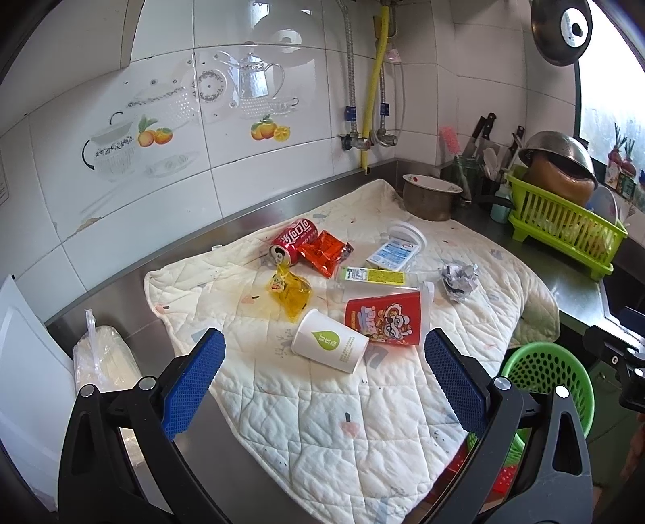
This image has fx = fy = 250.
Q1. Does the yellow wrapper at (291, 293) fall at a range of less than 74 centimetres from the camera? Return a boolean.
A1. True

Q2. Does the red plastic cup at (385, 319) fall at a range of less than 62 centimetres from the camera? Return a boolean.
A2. True

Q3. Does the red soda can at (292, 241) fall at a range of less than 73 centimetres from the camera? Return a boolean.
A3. True

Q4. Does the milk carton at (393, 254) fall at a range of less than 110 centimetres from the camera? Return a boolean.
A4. True

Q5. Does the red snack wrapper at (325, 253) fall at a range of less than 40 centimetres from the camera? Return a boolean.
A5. False

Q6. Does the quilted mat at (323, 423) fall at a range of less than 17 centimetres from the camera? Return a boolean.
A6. False

